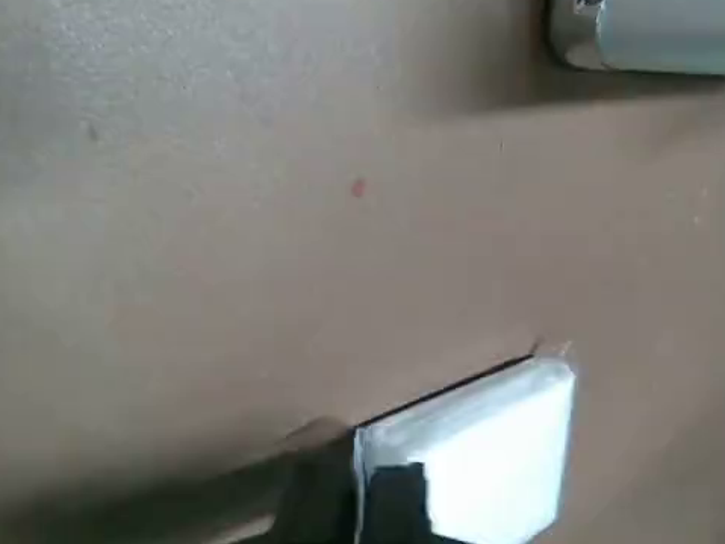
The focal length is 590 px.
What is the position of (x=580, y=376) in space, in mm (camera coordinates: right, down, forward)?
(102, 49, 265)

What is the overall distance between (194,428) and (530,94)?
14.0cm

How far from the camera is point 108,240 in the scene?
120mm

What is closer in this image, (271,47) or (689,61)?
(271,47)

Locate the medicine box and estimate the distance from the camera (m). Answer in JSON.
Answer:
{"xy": [500, 458], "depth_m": 0.197}

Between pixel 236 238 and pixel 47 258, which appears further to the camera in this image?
pixel 236 238

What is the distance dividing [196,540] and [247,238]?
0.270 feet

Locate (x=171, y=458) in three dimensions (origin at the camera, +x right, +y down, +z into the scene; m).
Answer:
(-0.046, 0.045, 0.142)

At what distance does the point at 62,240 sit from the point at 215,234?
31mm

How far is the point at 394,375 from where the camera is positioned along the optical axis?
0.604ft

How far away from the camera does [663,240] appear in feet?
0.915

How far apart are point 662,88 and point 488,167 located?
10.8 centimetres

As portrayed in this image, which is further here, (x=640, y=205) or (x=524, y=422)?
(x=640, y=205)

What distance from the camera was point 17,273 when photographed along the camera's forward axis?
111 mm

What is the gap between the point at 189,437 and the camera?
144 millimetres

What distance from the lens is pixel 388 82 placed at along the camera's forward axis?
15.1cm

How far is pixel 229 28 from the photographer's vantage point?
12.3cm

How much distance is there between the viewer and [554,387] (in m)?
0.213
